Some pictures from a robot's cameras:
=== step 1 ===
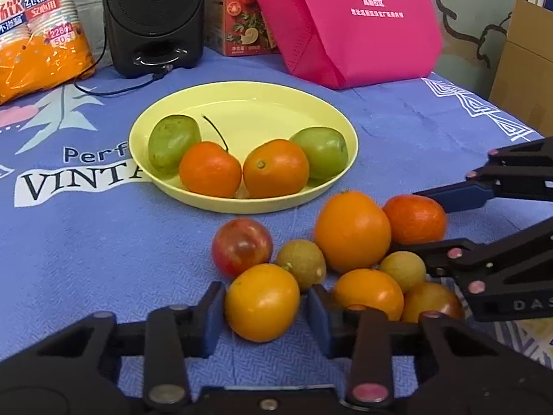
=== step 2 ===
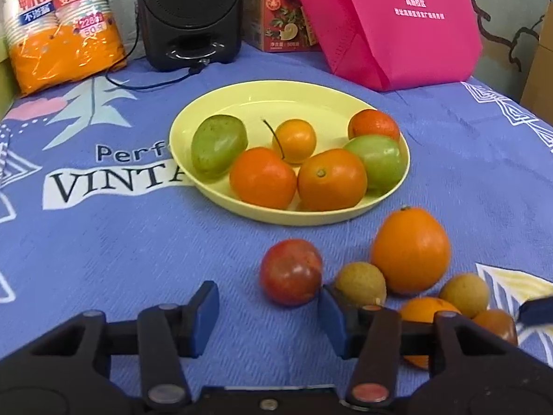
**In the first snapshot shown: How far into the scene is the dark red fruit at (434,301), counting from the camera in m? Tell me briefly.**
That's 0.139 metres.

